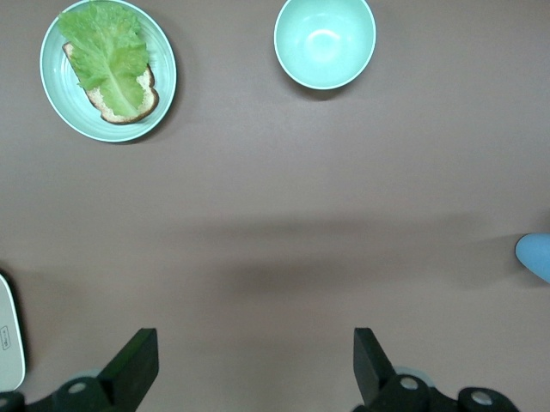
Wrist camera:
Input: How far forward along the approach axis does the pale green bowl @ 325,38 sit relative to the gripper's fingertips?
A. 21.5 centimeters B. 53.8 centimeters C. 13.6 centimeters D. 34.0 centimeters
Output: D
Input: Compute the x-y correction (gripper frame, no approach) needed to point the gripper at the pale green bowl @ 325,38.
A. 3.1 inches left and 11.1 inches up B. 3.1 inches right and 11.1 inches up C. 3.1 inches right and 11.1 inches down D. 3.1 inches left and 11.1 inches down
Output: B
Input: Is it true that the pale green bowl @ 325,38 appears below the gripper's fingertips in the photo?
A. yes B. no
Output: B
